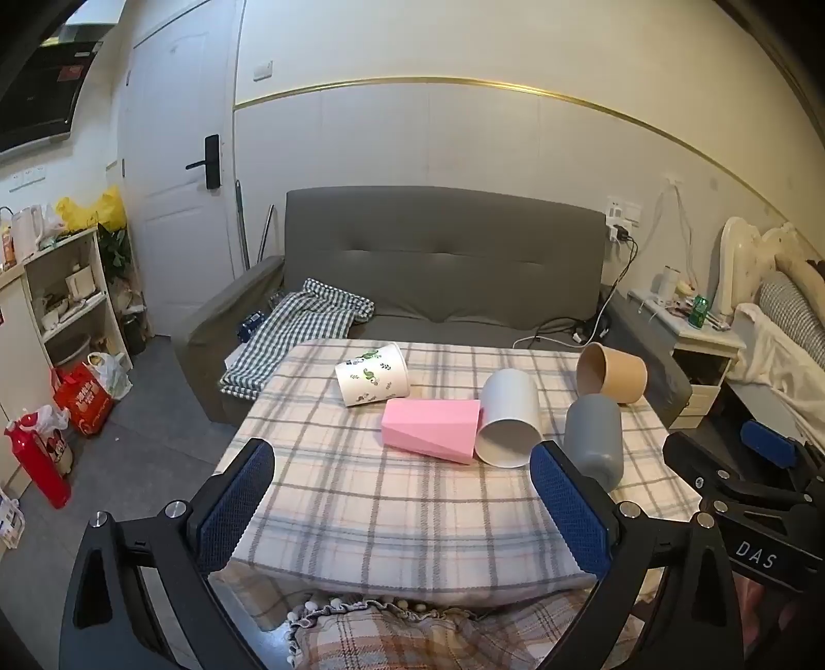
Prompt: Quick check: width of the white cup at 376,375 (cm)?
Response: 8.2

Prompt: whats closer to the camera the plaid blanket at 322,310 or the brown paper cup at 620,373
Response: brown paper cup

